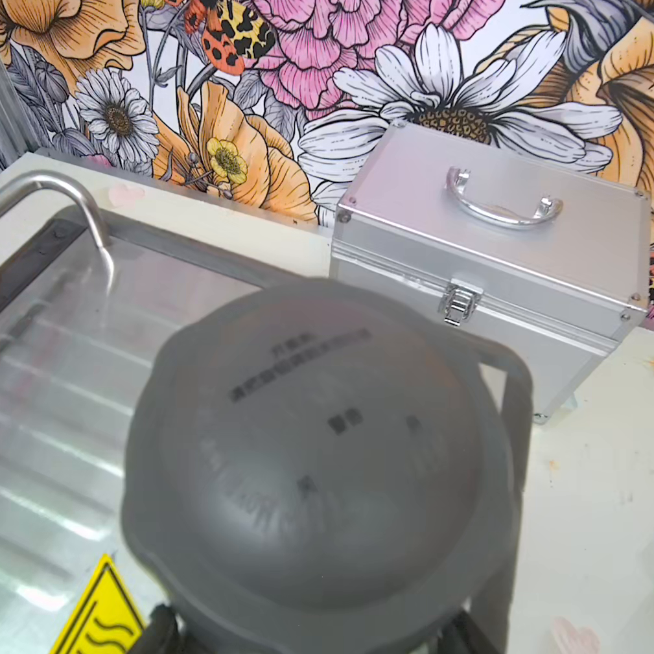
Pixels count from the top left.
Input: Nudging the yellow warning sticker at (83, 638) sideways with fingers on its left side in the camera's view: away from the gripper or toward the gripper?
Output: toward the gripper
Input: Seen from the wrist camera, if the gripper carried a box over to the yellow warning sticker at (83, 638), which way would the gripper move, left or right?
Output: left
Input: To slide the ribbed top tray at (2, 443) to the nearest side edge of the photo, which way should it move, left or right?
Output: left
